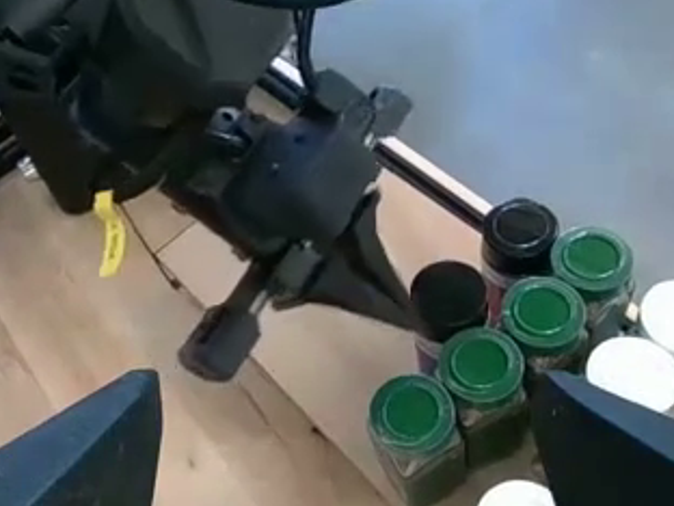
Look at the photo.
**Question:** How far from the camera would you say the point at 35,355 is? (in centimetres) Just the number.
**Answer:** 61.3

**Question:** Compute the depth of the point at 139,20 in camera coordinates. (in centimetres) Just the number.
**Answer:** 25.6

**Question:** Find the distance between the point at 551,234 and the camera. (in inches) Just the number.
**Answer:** 16.6

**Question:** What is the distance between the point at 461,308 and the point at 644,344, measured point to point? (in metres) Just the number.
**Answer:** 0.096

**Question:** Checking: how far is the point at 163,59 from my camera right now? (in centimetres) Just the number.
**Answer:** 26.2

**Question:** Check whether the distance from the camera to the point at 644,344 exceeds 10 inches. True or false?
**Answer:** True

